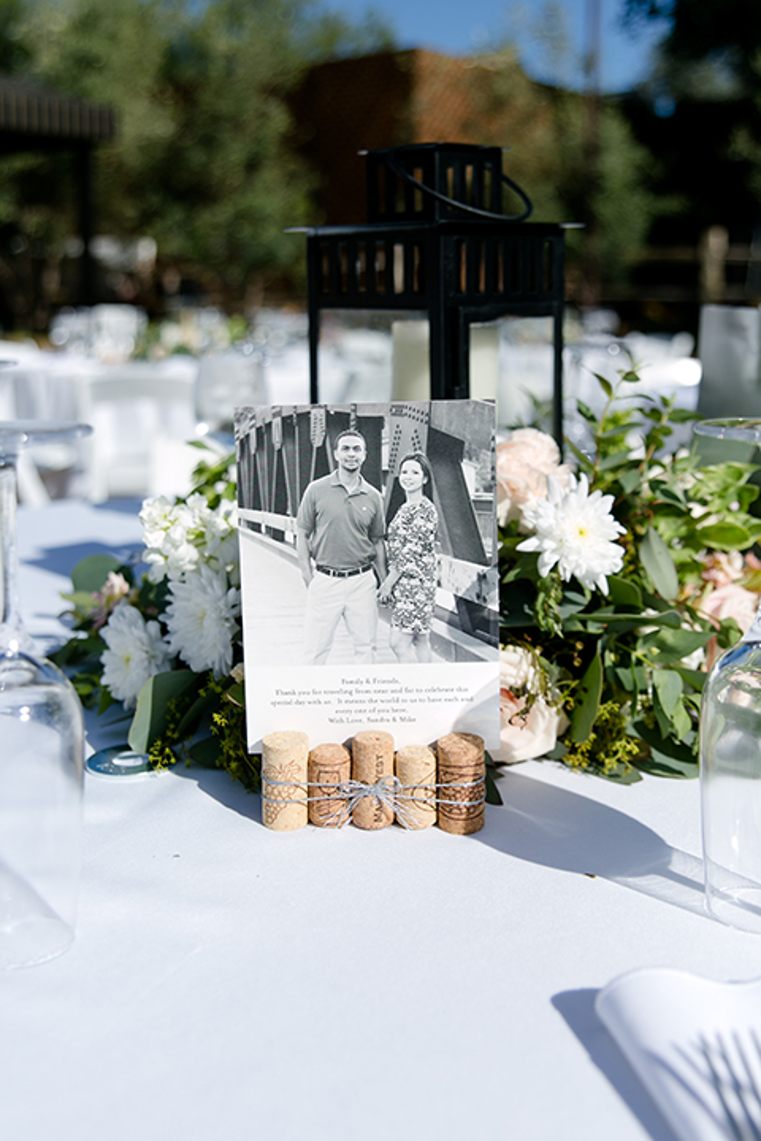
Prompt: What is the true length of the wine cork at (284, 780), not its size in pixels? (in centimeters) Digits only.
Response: 4.8

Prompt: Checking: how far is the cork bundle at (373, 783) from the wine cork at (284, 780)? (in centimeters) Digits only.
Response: 4.2

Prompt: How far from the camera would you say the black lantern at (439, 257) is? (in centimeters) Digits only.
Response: 93.0

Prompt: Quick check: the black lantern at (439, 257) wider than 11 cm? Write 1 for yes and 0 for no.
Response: 1

